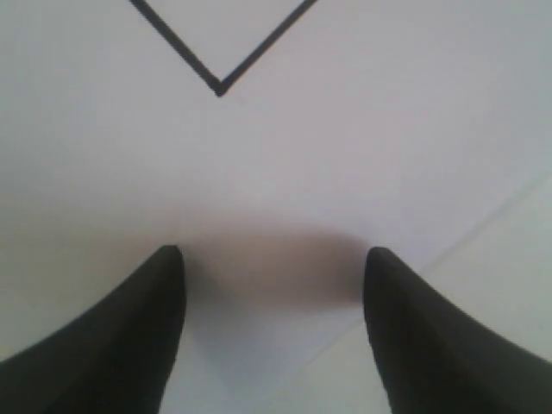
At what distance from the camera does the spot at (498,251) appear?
approximately 13.9 cm
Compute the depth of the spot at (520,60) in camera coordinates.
approximately 12.8 cm
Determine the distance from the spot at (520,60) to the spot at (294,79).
approximately 6.8 cm
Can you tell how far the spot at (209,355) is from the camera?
approximately 14.1 cm
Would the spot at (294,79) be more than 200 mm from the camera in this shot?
no
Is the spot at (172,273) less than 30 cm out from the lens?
yes
